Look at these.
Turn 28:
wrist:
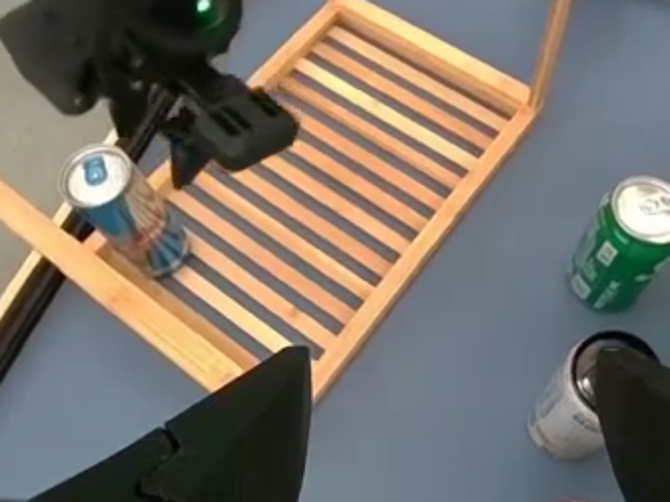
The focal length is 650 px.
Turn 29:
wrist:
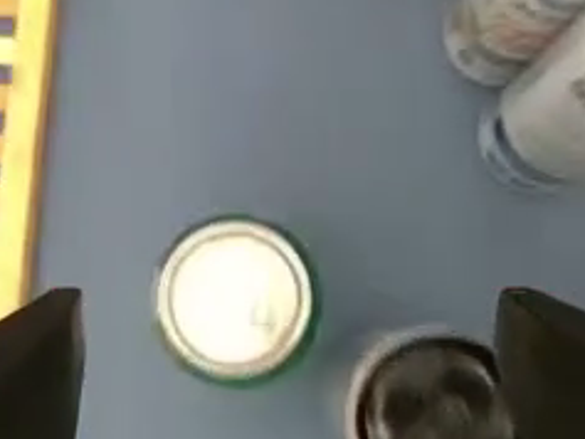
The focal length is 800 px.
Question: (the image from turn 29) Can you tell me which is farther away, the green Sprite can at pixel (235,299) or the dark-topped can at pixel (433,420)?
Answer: green Sprite can

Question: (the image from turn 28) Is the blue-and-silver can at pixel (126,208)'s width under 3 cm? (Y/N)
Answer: N.

